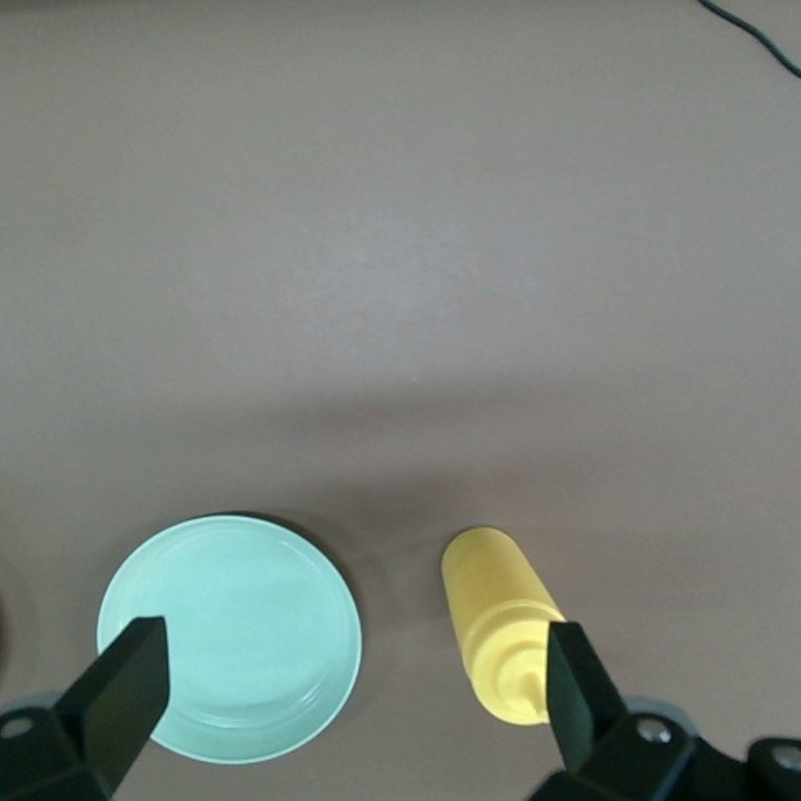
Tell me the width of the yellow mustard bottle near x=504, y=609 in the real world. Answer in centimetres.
Approximately 6.0 centimetres.
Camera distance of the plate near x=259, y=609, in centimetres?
50.1 centimetres.
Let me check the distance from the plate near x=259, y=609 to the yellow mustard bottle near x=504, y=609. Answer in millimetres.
Best guess: 222 millimetres.
